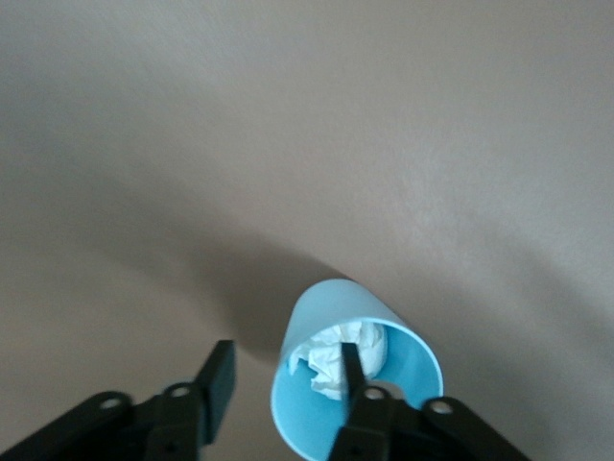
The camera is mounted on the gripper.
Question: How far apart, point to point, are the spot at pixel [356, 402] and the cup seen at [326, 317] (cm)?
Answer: 5.2 cm

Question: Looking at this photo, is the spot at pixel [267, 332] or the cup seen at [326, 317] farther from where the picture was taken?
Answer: the spot at pixel [267, 332]

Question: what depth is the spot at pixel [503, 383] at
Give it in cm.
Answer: 24.8 cm

